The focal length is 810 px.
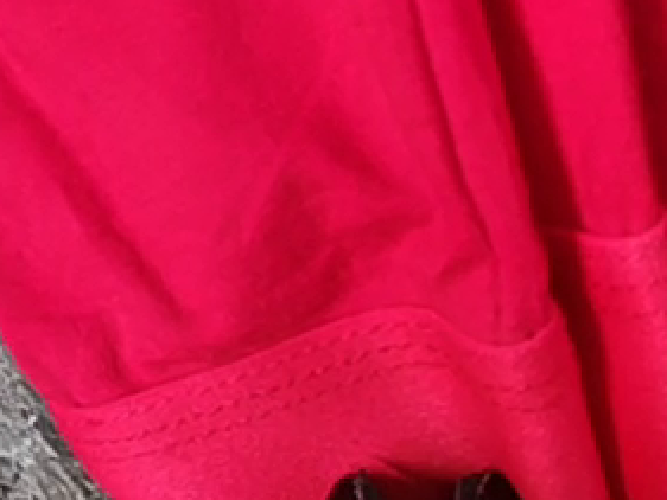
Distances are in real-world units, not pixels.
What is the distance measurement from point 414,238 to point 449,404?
1.8 centimetres

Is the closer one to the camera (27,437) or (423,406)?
(423,406)

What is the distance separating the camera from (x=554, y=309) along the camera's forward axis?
0.070 m

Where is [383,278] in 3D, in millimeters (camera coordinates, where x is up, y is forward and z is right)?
(-3, 80, 5)

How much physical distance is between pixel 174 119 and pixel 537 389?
0.044 m

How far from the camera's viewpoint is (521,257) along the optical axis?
0.068 m

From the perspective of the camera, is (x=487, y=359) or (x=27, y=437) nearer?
(x=487, y=359)

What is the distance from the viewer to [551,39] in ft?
0.205

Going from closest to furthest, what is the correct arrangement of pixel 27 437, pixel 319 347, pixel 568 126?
pixel 568 126 < pixel 319 347 < pixel 27 437

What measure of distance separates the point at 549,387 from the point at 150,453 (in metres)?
0.047

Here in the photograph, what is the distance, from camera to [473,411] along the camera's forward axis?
0.080 meters

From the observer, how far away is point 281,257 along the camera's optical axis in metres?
0.081

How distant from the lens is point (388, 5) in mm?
68

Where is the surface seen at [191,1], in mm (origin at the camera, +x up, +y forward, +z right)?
(25, 78, -15)

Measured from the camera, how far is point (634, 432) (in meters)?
0.072

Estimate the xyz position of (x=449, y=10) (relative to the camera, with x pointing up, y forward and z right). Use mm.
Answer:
(19, 64, 9)

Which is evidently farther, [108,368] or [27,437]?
[27,437]

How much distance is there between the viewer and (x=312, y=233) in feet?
0.262

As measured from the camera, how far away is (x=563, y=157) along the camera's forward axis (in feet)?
0.214

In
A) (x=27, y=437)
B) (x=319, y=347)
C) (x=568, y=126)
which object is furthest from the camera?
(x=27, y=437)

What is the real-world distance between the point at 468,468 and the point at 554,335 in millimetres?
22

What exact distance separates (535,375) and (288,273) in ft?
0.086
